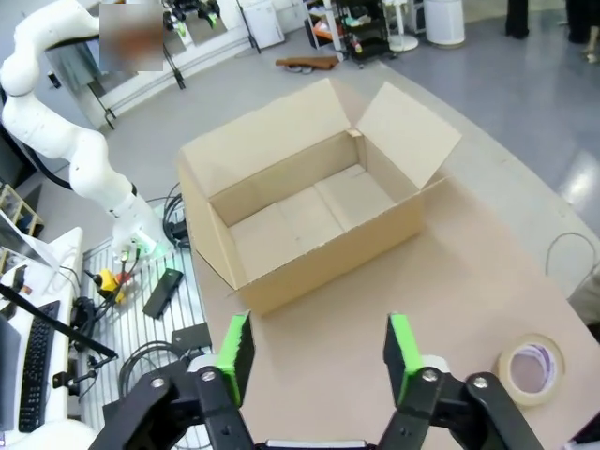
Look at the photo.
The point at (363, 184) sits 74 centimeters from the camera.
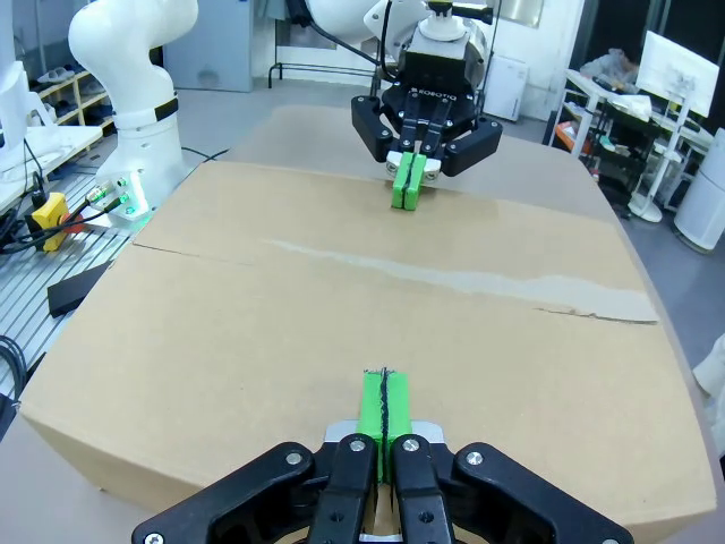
The point at (230, 84) sits 330 centimeters from the camera.
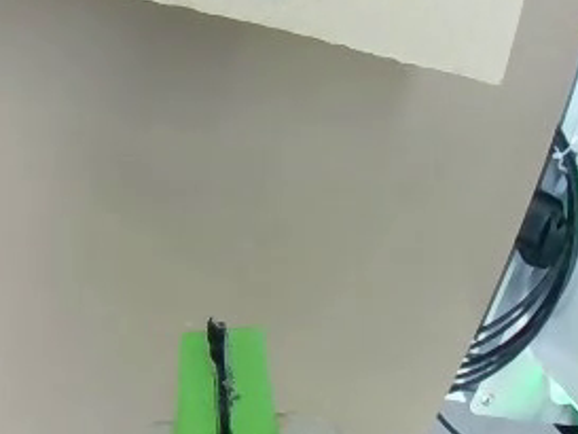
The point at (384, 39) sits 25 centimeters from the camera.
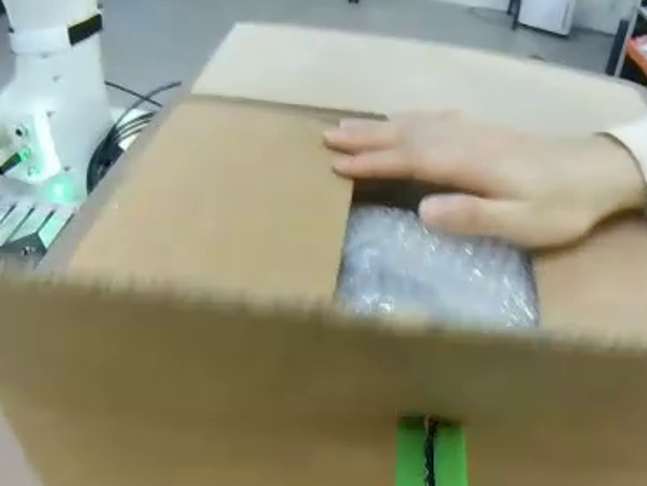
The point at (274, 481) sits 22 centimeters from the camera.
